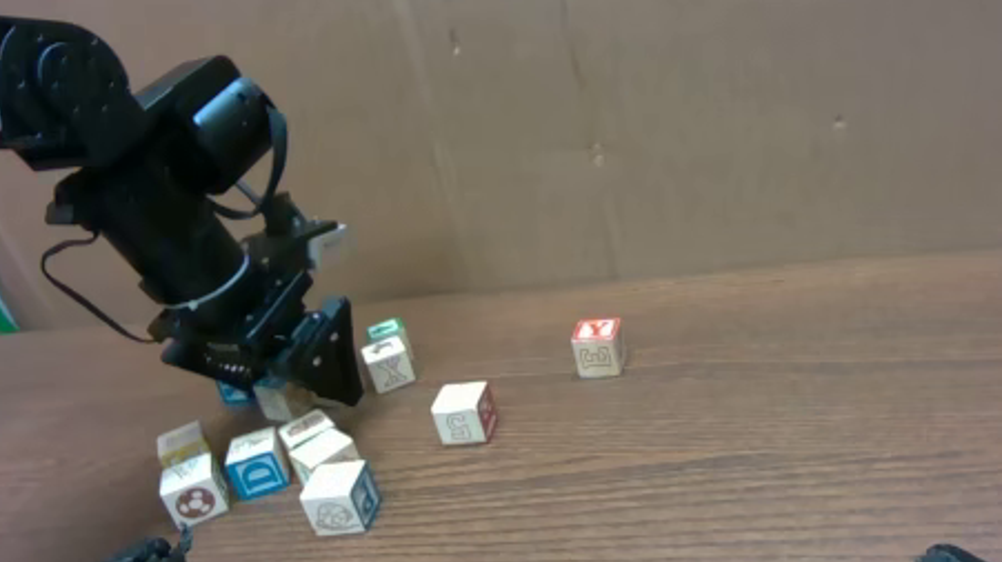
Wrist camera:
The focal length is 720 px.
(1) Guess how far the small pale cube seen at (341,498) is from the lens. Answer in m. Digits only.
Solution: 0.394
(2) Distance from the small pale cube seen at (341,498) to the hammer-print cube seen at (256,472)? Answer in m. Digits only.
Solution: 0.093
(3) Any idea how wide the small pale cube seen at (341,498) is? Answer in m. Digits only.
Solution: 0.042
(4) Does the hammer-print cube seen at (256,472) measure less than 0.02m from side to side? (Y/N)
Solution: N
